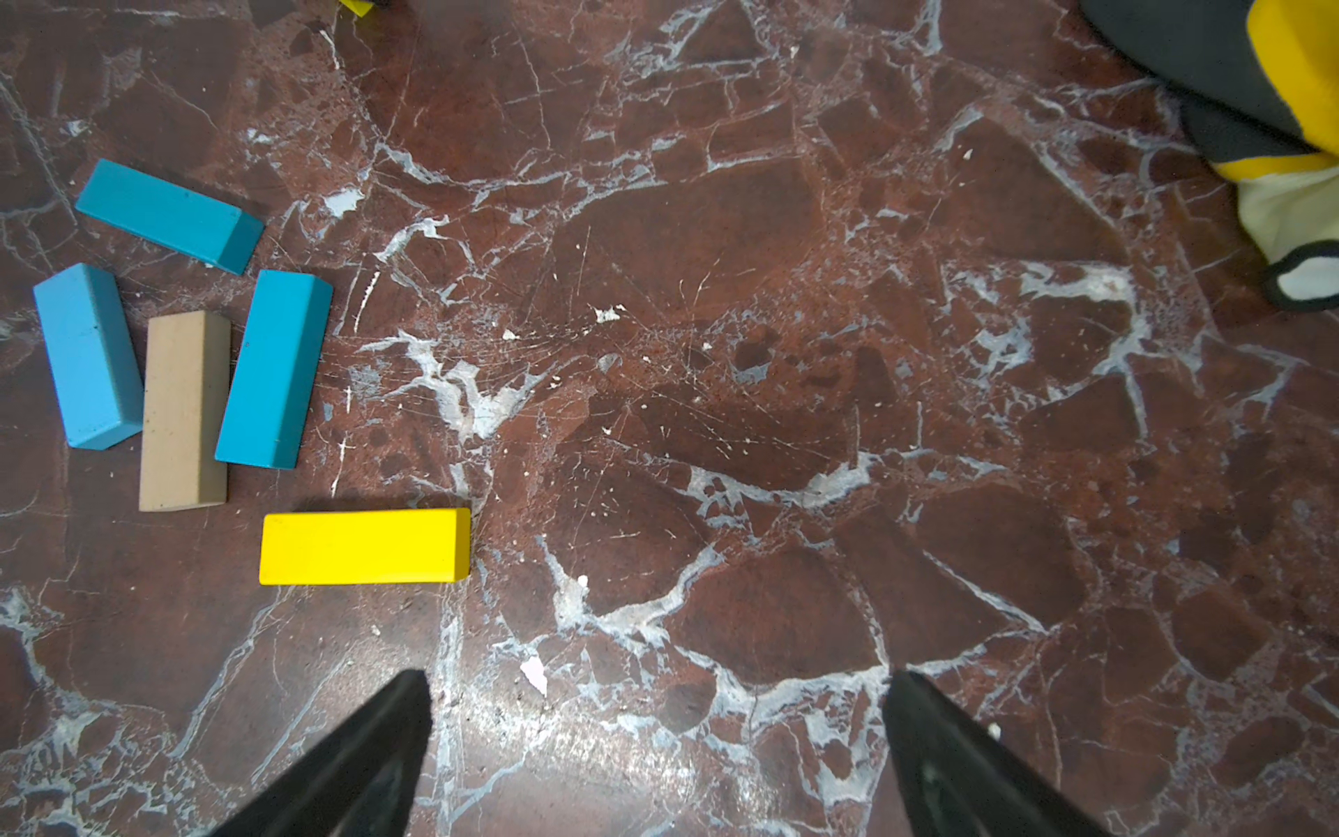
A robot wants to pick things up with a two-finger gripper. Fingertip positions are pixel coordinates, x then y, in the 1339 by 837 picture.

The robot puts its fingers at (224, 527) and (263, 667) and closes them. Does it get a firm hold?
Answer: No

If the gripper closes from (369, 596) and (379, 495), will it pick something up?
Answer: Yes

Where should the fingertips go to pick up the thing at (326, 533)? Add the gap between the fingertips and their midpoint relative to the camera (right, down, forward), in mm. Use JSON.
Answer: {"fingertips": [[370, 606], [379, 486]], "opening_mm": 52, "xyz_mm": [-134, 56, 223]}

